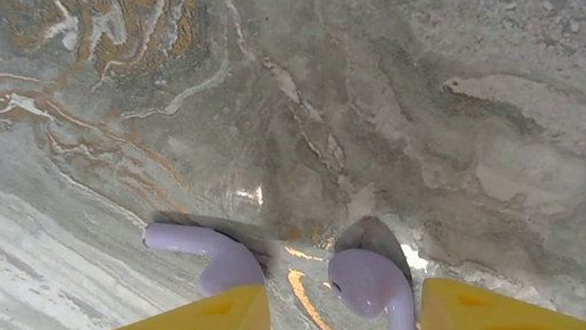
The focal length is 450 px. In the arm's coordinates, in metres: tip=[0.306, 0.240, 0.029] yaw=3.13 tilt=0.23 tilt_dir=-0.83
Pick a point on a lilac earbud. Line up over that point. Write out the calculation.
Lilac earbud: at (367, 281)
Going straight down, the gripper lands at: (351, 274)
Gap right in the image ≈ 0.004 m
Gap up in the image ≈ -0.001 m
Image right, in the arm's axes = (cos(yaw), sin(yaw)) = (cos(3.13), sin(3.13)) = (-1.000, 0.012)
Image up, in the arm's axes = (-sin(yaw), cos(yaw)) = (-0.012, -1.000)
Move = gap right × image right + gap up × image up = 0.004 × (-1.000, 0.012) + (-0.001) × (-0.012, -1.000) = (-0.004, 0.001) m
Goal = tip + move = (0.306, 0.240) + (-0.004, 0.001) = (0.302, 0.241) m
Distance to move = √((-0.004)² + 0.001²) = 0.004 m
Lined up to begin with (within 0.02 m)? 0.004 < 0.02, so yes
